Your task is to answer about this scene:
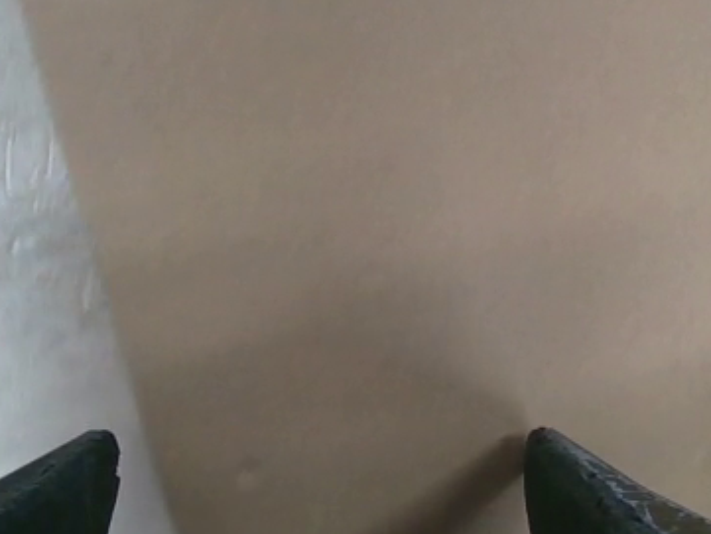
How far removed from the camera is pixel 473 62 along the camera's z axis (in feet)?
0.47

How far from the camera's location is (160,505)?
0.631 ft

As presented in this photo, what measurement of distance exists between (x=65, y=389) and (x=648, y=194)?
0.14m

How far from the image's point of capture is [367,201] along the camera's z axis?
142mm

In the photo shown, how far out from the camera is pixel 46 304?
0.591 ft

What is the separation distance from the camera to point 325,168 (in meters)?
0.14

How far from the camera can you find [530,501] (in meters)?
0.14

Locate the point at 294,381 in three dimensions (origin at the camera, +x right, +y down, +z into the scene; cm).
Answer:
(-1.1, 2.1, 14.2)

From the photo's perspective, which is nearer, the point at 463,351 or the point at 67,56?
the point at 67,56

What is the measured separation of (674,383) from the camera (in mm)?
162

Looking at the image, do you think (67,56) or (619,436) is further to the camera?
(619,436)

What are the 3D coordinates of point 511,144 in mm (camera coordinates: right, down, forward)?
(30, -23, 148)

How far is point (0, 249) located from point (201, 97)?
7.4cm

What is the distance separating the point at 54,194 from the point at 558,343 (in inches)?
4.65

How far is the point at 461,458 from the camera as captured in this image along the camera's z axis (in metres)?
0.15

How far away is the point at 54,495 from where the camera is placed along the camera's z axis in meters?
0.12

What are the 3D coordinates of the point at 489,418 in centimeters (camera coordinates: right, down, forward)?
(2.7, 3.0, 15.2)

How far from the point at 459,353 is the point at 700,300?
5.5 centimetres

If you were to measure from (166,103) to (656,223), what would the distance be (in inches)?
3.90
